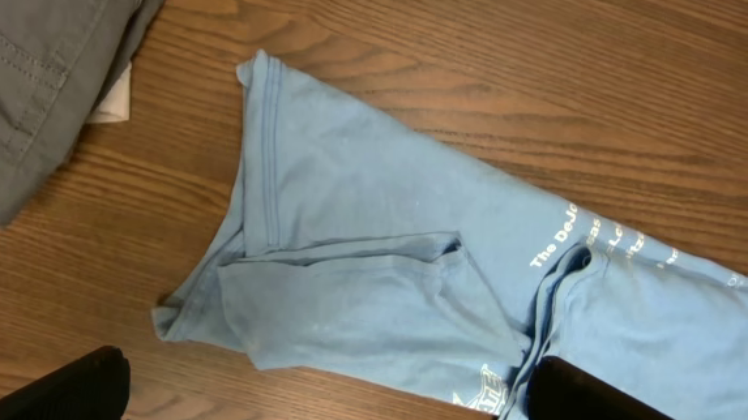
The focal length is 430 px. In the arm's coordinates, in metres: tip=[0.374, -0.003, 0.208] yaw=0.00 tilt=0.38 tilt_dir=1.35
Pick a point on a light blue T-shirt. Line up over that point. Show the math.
Light blue T-shirt: pixel (401, 271)
Spot straight below the gripper: (305, 244)
Offset right in the picture ≈ 0.068 m
Offset up in the picture ≈ -0.020 m
Picture right, in the arm's axes = (cos(yaw), sin(yaw)) = (cos(0.00), sin(0.00)) = (1.000, 0.000)
Picture up, in the arm's axes = (-sin(yaw), cos(yaw)) = (0.000, 1.000)
Move = offset right · picture right + offset up · picture up = 0.068 · (1.000, 0.000) + (-0.020) · (0.000, 1.000) = (0.068, -0.020) m
New position = tip + move = (0.374, -0.003) + (0.068, -0.020) = (0.442, -0.023) m
Distance to move = √(0.068² + (-0.020)²) = 0.071 m
Lined up before the move (within 0.02 m)? 0.071 ≥ 0.02, so no
